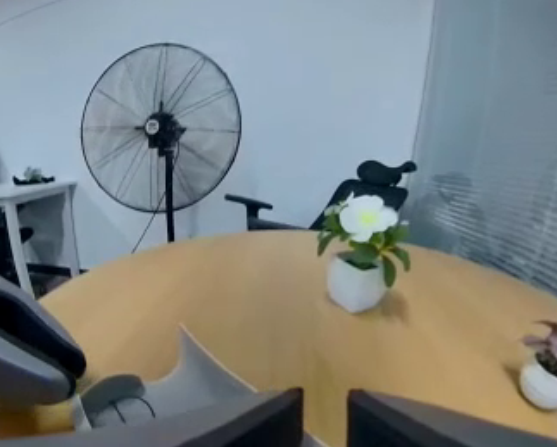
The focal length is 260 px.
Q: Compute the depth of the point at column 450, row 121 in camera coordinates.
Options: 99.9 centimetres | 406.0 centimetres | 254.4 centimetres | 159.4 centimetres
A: 99.9 centimetres
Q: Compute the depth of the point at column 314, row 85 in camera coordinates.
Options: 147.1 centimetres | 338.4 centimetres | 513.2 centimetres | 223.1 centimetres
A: 147.1 centimetres
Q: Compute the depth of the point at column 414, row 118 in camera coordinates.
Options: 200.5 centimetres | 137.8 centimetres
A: 137.8 centimetres
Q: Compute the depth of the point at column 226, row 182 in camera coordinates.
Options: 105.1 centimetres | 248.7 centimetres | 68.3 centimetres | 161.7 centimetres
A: 161.7 centimetres
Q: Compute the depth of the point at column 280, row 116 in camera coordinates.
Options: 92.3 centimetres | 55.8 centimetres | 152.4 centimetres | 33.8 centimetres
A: 152.4 centimetres
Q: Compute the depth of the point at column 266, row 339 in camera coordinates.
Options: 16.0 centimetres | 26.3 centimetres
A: 26.3 centimetres
